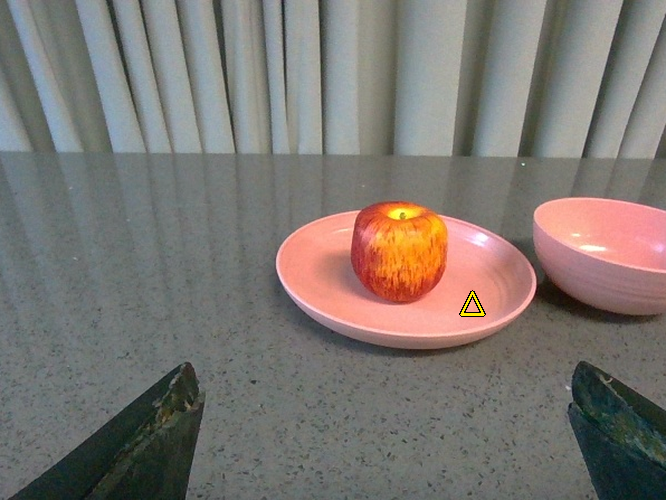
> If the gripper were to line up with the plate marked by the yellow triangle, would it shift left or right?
right
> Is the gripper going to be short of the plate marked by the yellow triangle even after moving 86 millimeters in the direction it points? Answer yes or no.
yes
